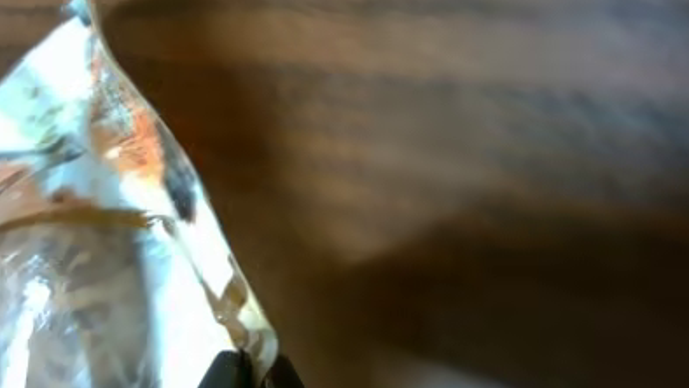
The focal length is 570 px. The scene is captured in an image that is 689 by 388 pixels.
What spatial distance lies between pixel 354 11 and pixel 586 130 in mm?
35

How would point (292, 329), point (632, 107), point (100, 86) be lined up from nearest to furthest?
point (632, 107)
point (100, 86)
point (292, 329)

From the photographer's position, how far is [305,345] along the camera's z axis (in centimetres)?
11.3

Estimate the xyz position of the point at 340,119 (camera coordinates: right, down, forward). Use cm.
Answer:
(-0.1, -1.2, 9.2)

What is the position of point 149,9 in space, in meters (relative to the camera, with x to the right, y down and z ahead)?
(-0.038, -0.036, 0.105)

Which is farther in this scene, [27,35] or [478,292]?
[27,35]

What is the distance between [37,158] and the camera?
10.8 cm

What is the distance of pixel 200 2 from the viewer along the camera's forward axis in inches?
3.85

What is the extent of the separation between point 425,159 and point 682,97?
0.104 feet

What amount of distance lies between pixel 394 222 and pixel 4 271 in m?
0.09

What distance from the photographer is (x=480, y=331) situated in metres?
0.09

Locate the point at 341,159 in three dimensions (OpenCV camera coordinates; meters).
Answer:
(-0.001, -0.006, 0.094)

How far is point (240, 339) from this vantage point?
92 millimetres

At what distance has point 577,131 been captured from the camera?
0.246 feet

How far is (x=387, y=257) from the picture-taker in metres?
0.10

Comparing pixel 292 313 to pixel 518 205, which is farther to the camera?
pixel 292 313

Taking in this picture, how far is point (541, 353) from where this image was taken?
0.288 ft

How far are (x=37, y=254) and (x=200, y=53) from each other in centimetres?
5.7

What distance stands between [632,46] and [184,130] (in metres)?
0.08

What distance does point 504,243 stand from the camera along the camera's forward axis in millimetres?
85

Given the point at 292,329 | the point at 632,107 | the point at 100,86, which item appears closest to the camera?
the point at 632,107

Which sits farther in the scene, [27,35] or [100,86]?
[27,35]

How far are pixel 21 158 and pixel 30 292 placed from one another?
1.19 inches
